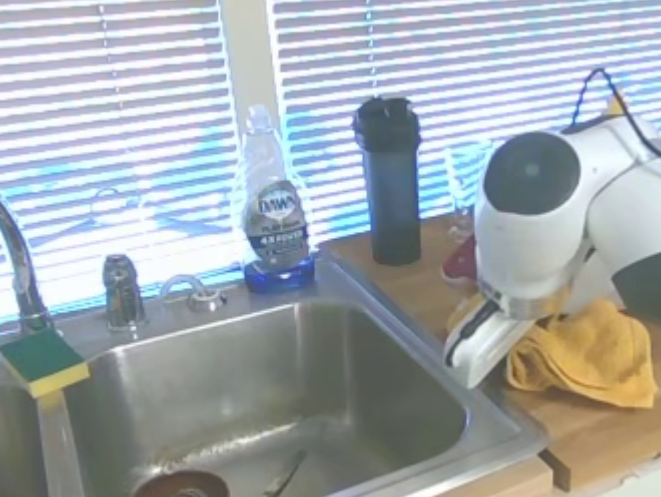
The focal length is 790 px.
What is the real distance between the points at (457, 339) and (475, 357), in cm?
2.9
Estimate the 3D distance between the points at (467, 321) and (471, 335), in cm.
1.5
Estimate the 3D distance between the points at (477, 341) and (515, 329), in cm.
6.3
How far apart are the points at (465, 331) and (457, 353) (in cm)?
2.8
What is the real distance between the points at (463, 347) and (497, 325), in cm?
3.7
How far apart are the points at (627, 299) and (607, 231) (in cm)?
5.5
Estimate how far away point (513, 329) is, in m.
0.76
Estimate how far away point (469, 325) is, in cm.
70.1
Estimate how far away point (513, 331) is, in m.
0.76
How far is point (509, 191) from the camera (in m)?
0.58
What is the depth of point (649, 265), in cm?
59.0
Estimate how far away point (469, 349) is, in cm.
71.1
